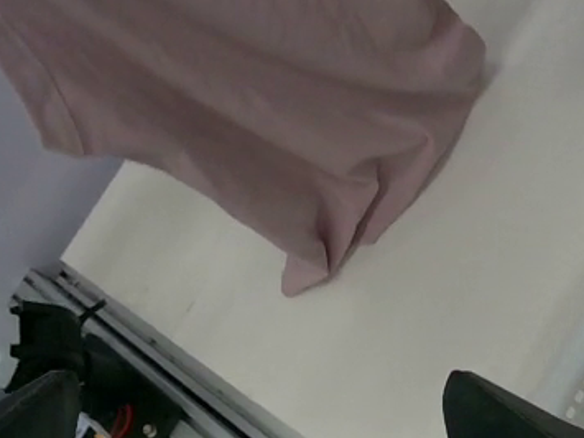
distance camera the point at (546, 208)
Seen from the camera, the point at (546, 208) lies at a depth of 53.2 centimeters.
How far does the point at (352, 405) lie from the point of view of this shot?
The camera sees the point at (352, 405) at a depth of 53.4 centimeters.
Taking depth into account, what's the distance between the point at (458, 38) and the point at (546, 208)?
From the point at (458, 38) to the point at (546, 208) it is 15.9 centimeters.
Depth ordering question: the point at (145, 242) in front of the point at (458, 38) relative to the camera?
No
